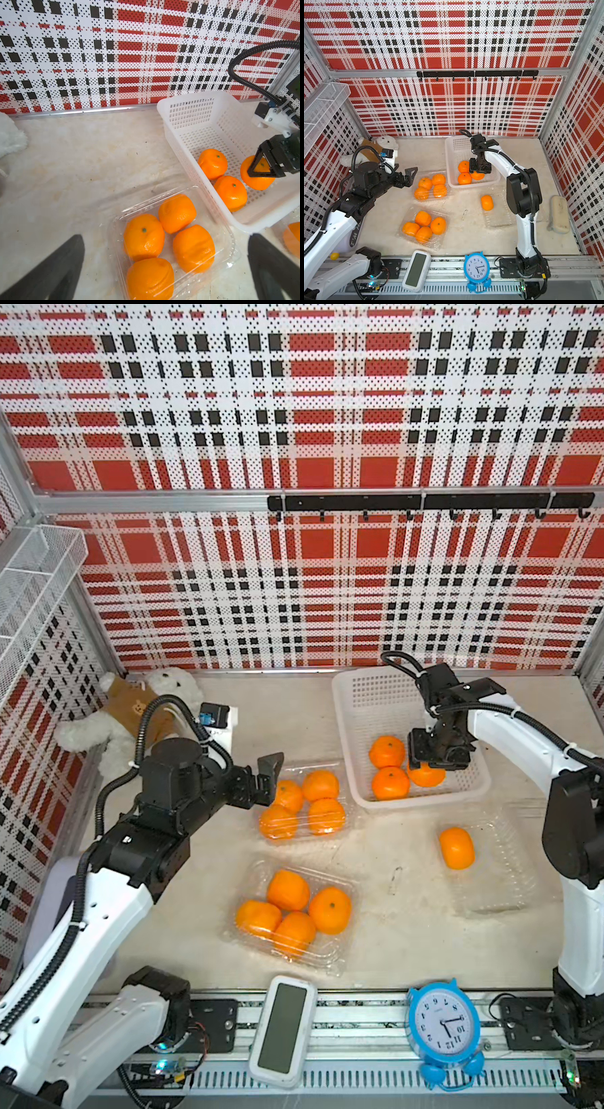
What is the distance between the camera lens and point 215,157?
0.41 metres

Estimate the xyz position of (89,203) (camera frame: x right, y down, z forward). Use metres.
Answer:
(-0.125, 0.105, 0.370)

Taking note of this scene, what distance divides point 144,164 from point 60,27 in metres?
0.36

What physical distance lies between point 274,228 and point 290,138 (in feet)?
0.74

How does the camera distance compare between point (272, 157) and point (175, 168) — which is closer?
point (272, 157)

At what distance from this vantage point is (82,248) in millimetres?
101

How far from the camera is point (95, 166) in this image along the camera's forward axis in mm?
425

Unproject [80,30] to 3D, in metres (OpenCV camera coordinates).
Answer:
(-0.164, -0.269, 0.418)

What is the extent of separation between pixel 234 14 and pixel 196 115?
0.30 meters

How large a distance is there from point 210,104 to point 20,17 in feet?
1.61

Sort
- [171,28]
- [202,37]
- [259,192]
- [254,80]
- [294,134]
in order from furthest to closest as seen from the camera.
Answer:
[254,80] > [202,37] > [171,28] > [259,192] > [294,134]

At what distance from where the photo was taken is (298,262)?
0.34 meters

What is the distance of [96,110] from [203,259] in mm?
472

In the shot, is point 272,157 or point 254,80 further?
point 254,80

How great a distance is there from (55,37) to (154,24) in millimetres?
245

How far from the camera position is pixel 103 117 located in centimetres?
53.0

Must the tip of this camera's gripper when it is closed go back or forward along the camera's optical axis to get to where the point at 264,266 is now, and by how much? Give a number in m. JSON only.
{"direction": "back", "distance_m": 0.019}

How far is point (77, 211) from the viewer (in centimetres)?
35.9

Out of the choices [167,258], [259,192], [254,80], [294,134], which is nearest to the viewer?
[294,134]

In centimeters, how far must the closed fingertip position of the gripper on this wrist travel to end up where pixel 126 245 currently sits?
22.7

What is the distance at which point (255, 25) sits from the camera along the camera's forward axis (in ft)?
1.70

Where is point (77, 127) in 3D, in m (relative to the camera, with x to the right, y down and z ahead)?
(-0.200, -0.060, 0.493)

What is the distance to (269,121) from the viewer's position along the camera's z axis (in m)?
0.32

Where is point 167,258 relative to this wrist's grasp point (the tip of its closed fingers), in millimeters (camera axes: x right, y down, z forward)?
(26, 143, 224)

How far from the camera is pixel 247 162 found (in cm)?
36.2

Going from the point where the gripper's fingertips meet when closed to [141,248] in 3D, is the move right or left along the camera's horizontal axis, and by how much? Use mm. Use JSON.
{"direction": "left", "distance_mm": 22}

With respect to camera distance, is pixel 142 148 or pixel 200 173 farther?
pixel 142 148
